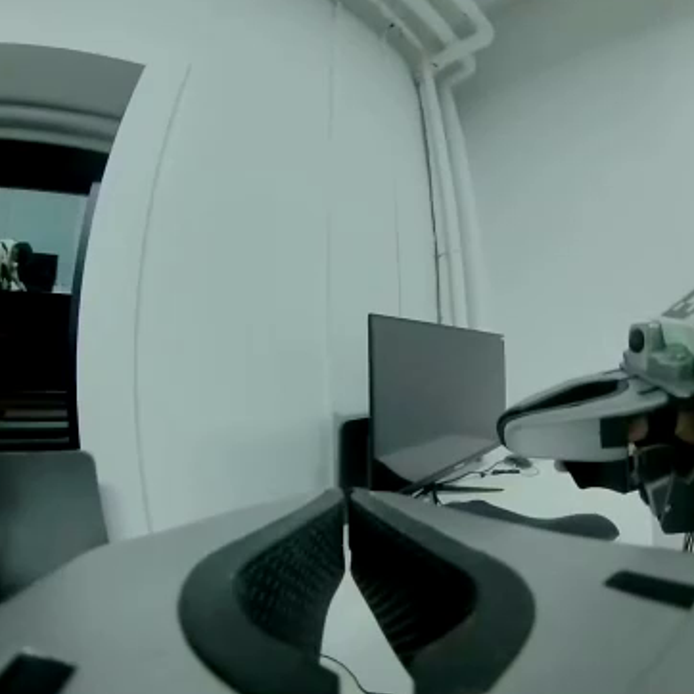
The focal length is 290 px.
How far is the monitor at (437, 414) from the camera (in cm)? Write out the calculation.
Physical size ~ 36.1 cm
Edge pixels: (437, 324), (437, 478)
Size in the image = 478 - 324 = 154 px
Depth = focal length * physical size / size in the image = 290 * 36.1 / 154 = 68.0 cm
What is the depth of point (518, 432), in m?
0.165
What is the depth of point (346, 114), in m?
0.820
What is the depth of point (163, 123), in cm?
44.6
